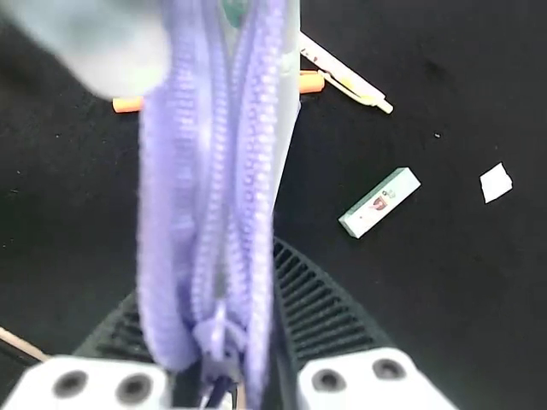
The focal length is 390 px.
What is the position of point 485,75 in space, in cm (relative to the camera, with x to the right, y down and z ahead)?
(16.4, -9.4, 29.3)

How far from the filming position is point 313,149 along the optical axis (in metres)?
0.281

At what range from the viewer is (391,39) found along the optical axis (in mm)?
285

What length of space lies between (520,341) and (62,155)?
366 mm

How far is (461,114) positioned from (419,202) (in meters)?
0.074

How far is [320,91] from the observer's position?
28.0 centimetres

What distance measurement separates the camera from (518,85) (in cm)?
29.6

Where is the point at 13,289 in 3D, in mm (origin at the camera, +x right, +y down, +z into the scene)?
(-176, 62, 266)

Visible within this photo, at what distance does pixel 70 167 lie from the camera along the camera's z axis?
26.7cm

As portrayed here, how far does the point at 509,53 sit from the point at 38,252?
374 mm

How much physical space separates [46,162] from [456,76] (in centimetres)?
30.1

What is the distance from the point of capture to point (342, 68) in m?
0.275

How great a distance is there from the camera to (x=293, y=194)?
28.0cm

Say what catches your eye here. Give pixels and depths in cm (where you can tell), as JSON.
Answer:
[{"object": "white pen", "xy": [344, 77], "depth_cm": 27.5}, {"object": "white scrap", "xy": [496, 181], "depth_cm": 29.5}, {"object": "green-and-white eraser", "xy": [380, 202], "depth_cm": 27.7}, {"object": "pouch", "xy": [212, 206]}, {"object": "orange-capped pen", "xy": [307, 83], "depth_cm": 27.5}]

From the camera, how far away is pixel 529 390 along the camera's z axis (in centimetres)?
30.2
